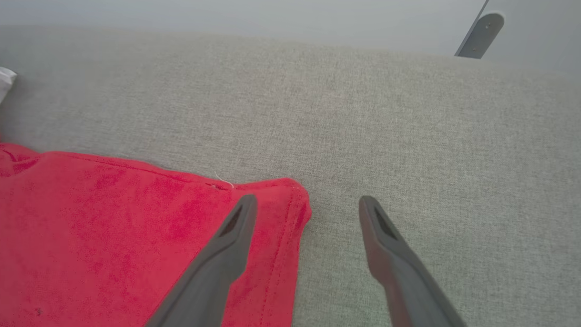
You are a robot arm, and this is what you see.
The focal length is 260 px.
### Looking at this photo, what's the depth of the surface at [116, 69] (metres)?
0.259 metres

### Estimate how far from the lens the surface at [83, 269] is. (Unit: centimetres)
17.3 centimetres

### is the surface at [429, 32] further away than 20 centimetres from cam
Yes

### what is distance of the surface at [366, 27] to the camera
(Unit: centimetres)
41.1 centimetres

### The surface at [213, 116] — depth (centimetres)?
22.0 centimetres

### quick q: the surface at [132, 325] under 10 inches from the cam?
Yes

